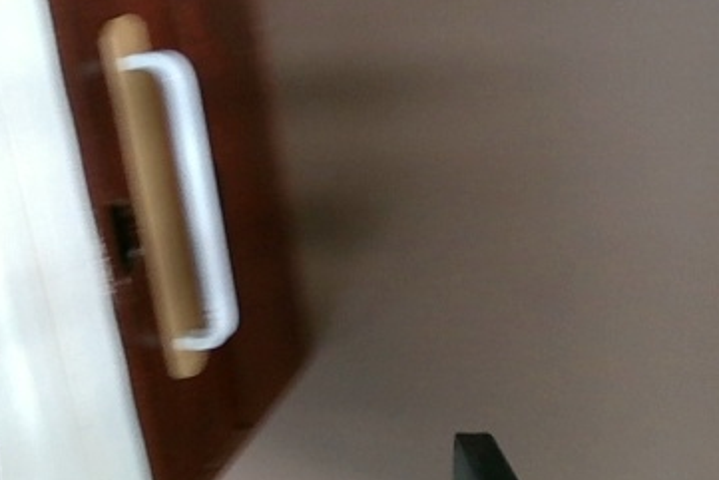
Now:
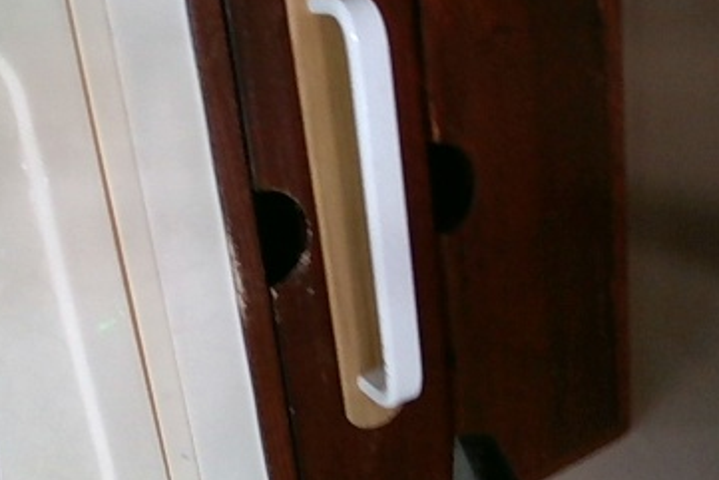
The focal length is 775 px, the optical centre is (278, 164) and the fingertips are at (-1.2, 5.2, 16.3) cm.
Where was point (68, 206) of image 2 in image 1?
[0, 227]
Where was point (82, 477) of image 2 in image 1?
[26, 455]
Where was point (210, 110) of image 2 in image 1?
[80, 141]
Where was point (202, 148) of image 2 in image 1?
[78, 170]
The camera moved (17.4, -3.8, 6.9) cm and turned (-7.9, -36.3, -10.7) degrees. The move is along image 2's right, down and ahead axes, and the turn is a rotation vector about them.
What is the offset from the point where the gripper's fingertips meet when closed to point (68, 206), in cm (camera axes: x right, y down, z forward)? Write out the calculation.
In image 1: (0, 227)
Lens distortion: small
Corrected for the turn = (0, 227) rotated by (7.9, 36.3, 10.7) degrees = (510, 112)
Parallax in x = 510 − 68 = 442 px
Pixels from centre = 510 − 278 = 232 px
Depth = (focal length × move right − pixels from centre × move ahead) ÷ parallax = (775 × 17.4 − 232 × 6.9) ÷ 442 = (13485 − 1600.8) ÷ 442 = 11884.2 ÷ 442 = 26.9 cm
Right of the camera = (x − centre x) × depth ÷ focal length = (68 − 278) × 26.9 ÷ 775 = -7.3 cm
Down from the camera = (y − centre y) × depth ÷ focal length = (206 − 164) × 26.9 ÷ 775 = 1.5 cm
From the fingertips = (right, down, depth) − fingertips = (-7.3, 1.5, 26.9) − (-1.2, 5.2, 16.3) = (-6.1, -3.7, 10.6) cm
Would the fingertips close on that exact spot? no
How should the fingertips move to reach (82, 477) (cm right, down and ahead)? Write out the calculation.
In image 1: (26, 455)
Lens distortion: small
Corrected for the turn = (26, 455) rotated by (7.9, 36.3, 10.7) degrees = (493, 330)
Parallax in x = 493 − 82 = 411 px
Pixels from centre = 493 − 278 = 215 px
Depth = (focal length × move right − pixels from centre × move ahead) ÷ parallax = (775 × 17.4 − 215 × 6.9) ÷ 411 = (13485 − 1483.5) ÷ 411 = 12001.5 ÷ 411 = 29.2 cm
Right of the camera = (x − centre x) × depth ÷ focal length = (82 − 278) × 29.2 ÷ 775 = -7.4 cm
Down from the camera = (y − centre y) × depth ÷ focal length = (477 − 164) × 29.2 ÷ 775 = 11.8 cm
From the fingertips = (right, down, depth) − fingertips = (-7.4, 11.8, 29.2) − (-1.2, 5.2, 16.3) = (-6.2, 6.6, 12.9) cm
Would the fingertips close on that exact spot? no
